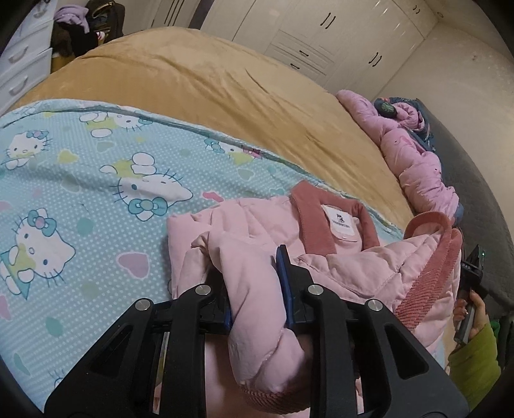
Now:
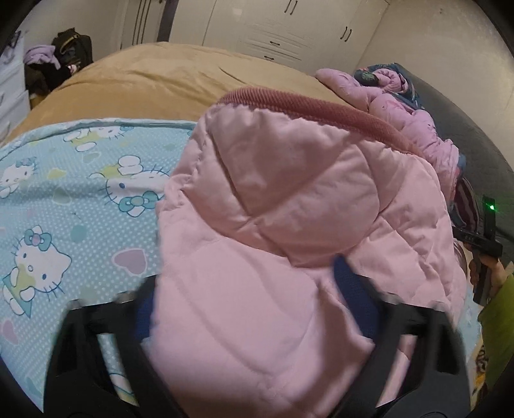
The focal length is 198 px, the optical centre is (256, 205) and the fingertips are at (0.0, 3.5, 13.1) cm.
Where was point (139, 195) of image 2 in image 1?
[149, 199]
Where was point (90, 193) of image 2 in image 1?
[100, 187]
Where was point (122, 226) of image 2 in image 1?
[130, 228]
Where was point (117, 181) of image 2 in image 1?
[129, 181]
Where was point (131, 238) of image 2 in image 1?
[137, 242]
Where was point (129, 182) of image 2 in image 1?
[141, 185]
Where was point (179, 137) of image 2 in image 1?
[196, 144]
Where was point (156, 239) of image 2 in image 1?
[161, 248]
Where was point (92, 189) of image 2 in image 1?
[103, 184]
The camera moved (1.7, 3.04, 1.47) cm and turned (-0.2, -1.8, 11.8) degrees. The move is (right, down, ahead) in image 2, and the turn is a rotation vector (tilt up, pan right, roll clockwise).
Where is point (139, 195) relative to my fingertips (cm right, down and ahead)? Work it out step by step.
Same point in image 1: (149, 199)
Lens distortion: too large to triangulate
Estimated depth ≈ 20.6 cm
Right of the camera ≈ -13.9 cm
Down from the camera ≈ -1.1 cm
Offset = (right, down, depth) - fingertips = (-13.9, -1.1, 20.6) - (0.0, 3.5, 13.1) = (-13.9, -4.6, 7.5) cm
Between the fingers? no
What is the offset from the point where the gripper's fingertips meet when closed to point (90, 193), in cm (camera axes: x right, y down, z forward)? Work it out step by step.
Same point in image 1: (100, 187)
Lens distortion: too large to triangulate
Estimated depth ≈ 17.4 cm
Right of the camera ≈ -19.9 cm
Down from the camera ≈ -1.4 cm
Offset = (right, down, depth) - fingertips = (-19.9, -1.4, 17.4) - (0.0, 3.5, 13.1) = (-19.9, -4.9, 4.3) cm
Between the fingers? no
